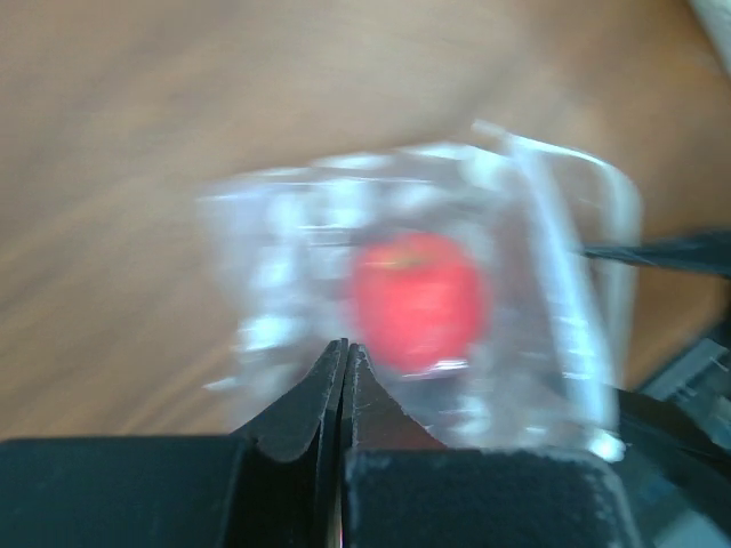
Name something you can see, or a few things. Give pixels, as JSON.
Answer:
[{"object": "red fruit", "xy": [417, 298]}]

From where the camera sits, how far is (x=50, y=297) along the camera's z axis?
0.809ft

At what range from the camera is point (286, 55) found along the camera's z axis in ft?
0.774

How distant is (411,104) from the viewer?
0.255m

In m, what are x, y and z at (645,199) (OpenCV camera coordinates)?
(0.185, -0.053, 0.300)

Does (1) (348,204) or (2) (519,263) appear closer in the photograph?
(1) (348,204)

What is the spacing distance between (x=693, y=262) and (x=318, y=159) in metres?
0.189

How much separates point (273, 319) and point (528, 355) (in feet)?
0.587

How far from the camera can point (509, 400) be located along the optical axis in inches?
12.12

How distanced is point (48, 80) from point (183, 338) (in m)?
0.151

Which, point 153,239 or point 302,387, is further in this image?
point 153,239

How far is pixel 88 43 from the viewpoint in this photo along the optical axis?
0.716 feet

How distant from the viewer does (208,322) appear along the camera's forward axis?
0.268 m

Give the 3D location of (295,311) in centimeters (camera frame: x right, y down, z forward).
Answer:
(-4.8, 2.1, 27.4)

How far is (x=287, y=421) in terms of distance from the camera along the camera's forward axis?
84 millimetres

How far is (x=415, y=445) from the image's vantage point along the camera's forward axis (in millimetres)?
74

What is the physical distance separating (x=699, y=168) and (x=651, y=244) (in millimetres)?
154

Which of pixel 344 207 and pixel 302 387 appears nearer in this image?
pixel 302 387
